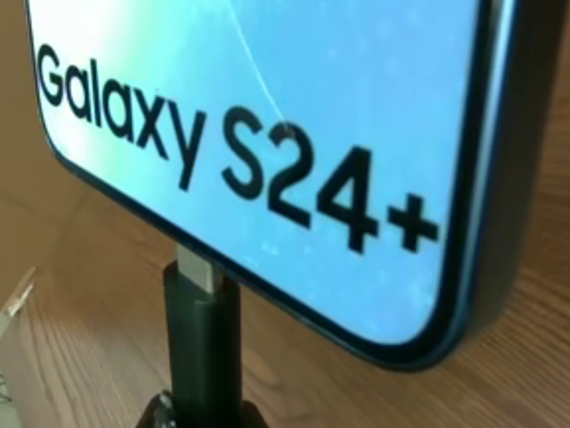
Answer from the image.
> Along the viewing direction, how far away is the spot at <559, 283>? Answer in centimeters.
39.5 cm
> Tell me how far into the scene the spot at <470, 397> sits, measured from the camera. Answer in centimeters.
40.1 cm
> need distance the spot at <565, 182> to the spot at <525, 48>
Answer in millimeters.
411 mm
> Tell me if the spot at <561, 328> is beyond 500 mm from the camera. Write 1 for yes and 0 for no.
0
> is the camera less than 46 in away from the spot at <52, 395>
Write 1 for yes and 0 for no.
1
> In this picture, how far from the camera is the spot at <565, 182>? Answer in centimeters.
41.8 cm
